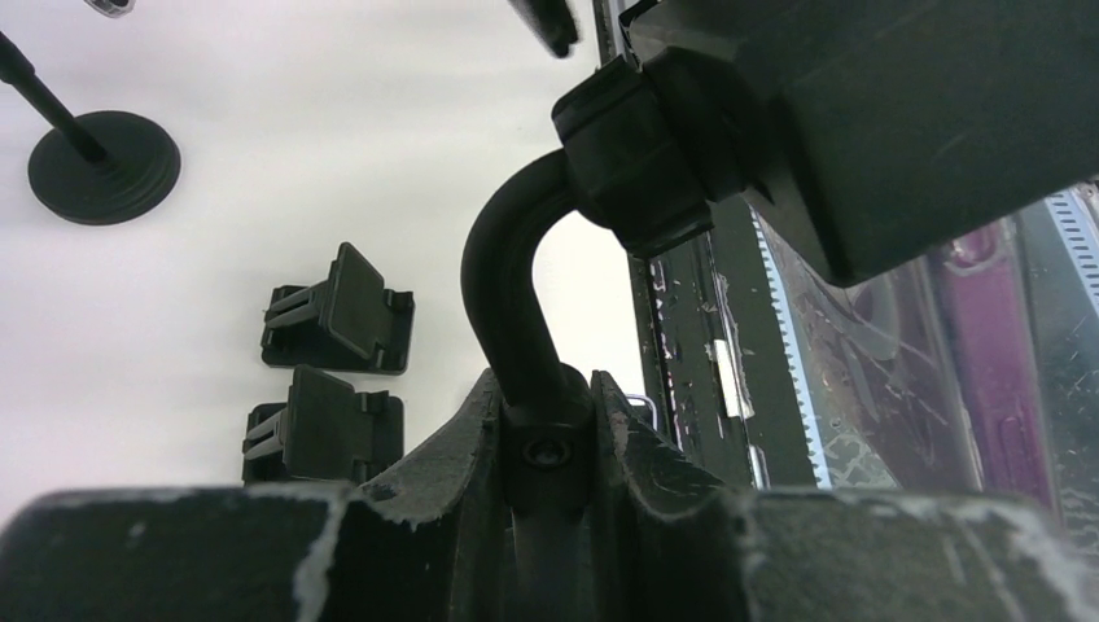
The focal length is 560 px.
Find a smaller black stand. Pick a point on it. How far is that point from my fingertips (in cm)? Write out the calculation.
Where the fingertips would meet: at (550, 382), depth ≈ 14.9 cm
Smaller black stand: at (337, 323), depth ≈ 37.3 cm
Forward = object depth − fingertip depth = 37.3 − 14.9 = 22.4 cm
Right of the fingertips ≈ -14.5 cm
Down from the fingertips ≈ -1.2 cm
Straight-line distance = √(forward² + right² + down²) = √(22.4² + (-14.5)² + (-1.2)²) = 26.7 cm
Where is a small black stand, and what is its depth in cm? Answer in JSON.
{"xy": [104, 161], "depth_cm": 47.8}
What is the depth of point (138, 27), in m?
0.553
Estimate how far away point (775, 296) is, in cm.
52.7
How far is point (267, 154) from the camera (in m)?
0.519
